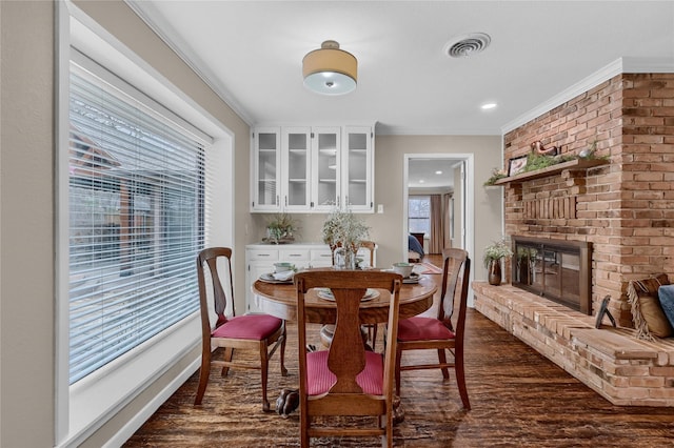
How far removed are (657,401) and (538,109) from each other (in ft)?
9.04

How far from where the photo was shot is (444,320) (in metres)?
2.21

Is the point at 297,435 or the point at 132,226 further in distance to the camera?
the point at 132,226

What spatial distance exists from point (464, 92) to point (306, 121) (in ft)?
5.84

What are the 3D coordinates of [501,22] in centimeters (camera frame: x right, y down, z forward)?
(99, -122, 194)

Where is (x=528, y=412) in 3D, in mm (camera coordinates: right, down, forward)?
(1167, 1154, 1964)

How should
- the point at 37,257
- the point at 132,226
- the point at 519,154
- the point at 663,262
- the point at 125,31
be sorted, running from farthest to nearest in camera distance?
the point at 519,154
the point at 663,262
the point at 132,226
the point at 125,31
the point at 37,257

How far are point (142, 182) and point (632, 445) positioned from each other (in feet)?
10.7

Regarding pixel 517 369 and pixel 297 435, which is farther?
pixel 517 369

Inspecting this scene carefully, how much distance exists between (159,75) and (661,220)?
3.73 m

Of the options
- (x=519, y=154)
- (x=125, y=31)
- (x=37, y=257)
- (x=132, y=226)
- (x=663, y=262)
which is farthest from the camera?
(x=519, y=154)

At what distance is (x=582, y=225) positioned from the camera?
9.41ft

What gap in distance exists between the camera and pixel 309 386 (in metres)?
1.42

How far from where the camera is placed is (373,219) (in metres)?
4.27

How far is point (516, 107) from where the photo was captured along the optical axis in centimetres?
347

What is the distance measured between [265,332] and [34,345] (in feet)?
3.63

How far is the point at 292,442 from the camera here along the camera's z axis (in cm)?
170

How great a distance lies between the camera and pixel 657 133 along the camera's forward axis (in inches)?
97.7

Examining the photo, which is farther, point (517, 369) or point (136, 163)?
point (517, 369)

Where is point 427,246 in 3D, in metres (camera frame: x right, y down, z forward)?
(3.19, 0.80, 11.40)

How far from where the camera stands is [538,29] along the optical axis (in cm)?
202

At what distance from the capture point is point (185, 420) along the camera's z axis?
189 centimetres

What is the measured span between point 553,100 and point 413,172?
4964mm
